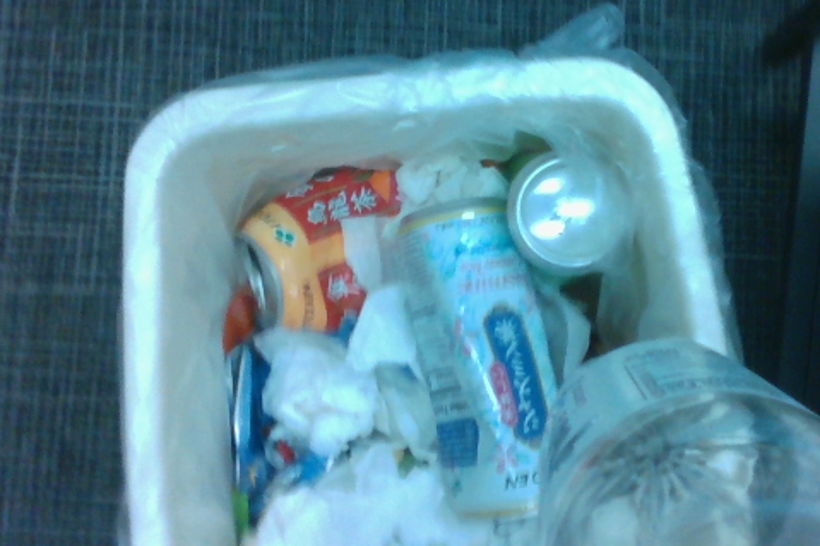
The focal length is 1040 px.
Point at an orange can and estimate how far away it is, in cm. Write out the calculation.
Position in the image: (300, 274)
Edge pixels: (312, 328), (321, 171)
Size in pixels = √((321 − 312)² + (328 − 171)²) = 157 px
Real size ≈ 7.9 cm
Depth = focal length × real size ÷ size in pixels = 1040 × 7.9 ÷ 157 = 52.3 cm
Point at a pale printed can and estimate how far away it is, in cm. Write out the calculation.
Position in the image: (478, 326)
Edge pixels: (453, 205), (517, 515)
Size in pixels = √((517 − 453)² + (515 − 205)²) = 317 px
Real size ≈ 14.5 cm
Depth = focal length × real size ÷ size in pixels = 1040 × 14.5 ÷ 317 = 47.6 cm
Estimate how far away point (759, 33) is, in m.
0.843
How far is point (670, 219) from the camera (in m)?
0.428
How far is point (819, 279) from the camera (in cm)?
69.9
